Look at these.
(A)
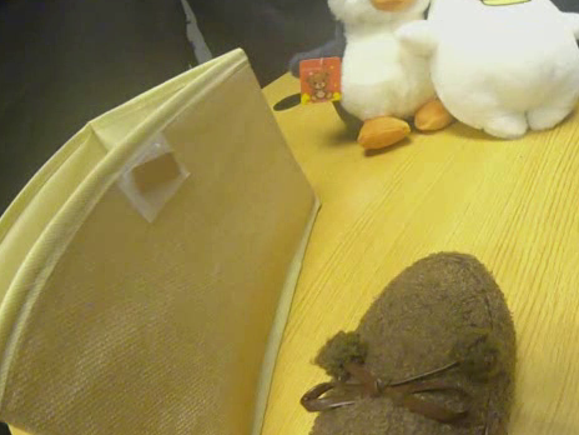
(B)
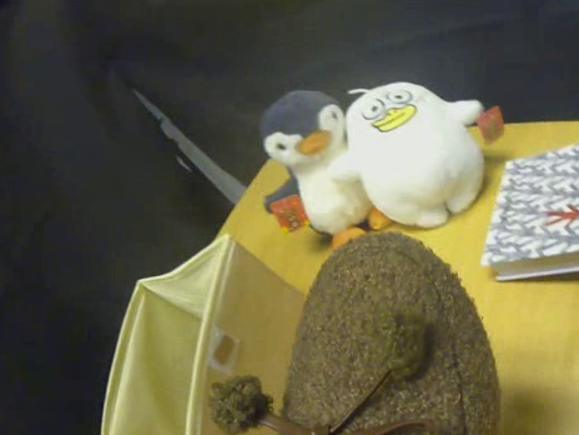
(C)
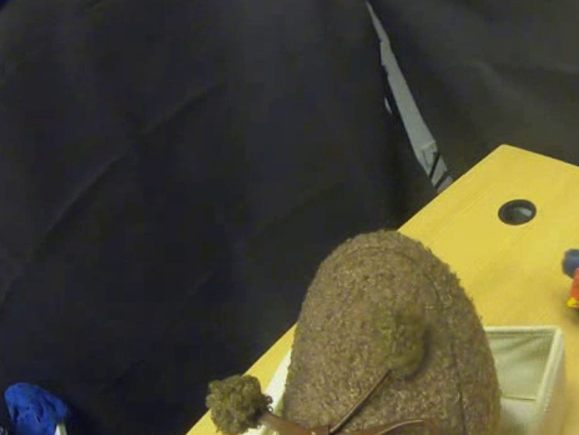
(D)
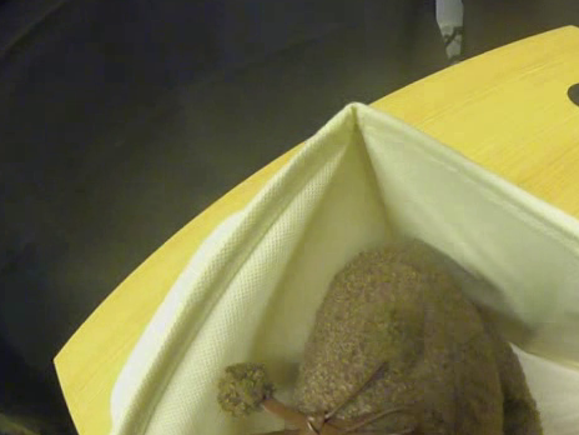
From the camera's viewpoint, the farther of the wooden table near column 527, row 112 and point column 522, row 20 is point column 522, row 20.
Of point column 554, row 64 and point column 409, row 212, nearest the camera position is point column 409, row 212.
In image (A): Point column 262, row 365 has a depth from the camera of 23.9 cm.
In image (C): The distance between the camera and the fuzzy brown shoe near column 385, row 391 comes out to 11.0 cm.
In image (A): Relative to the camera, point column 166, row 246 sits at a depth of 18.7 cm.
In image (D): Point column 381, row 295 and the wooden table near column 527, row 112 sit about 32.0 cm from each other.
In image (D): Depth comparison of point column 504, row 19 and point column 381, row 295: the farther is point column 504, row 19.
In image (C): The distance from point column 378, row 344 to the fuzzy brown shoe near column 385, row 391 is 1.7 cm.
